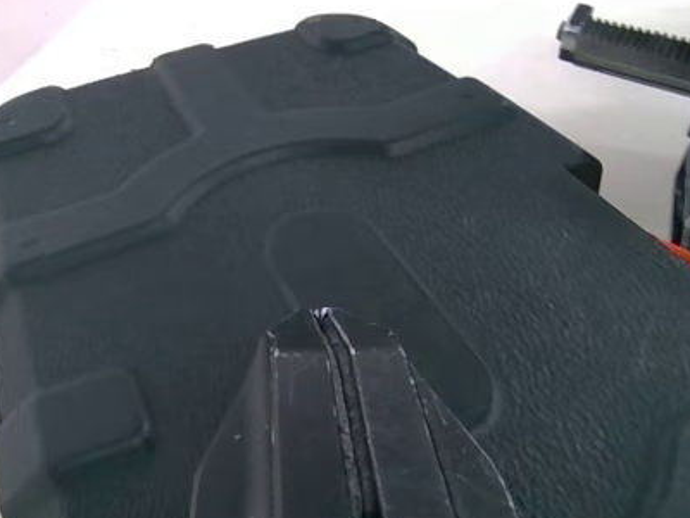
Query: how far between the spot at pixel (247, 323) and the ribbed lid near (232, 173)
Result: It's about 4.8 cm.
Query: Which is nearer to the camera, would you say: the ribbed lid near (232, 173) or the spot at pixel (168, 278)?
Result: The spot at pixel (168, 278) is the nearer one.
Query: Give me the depth of the spot at pixel (551, 202).
Result: About 15.3 cm.
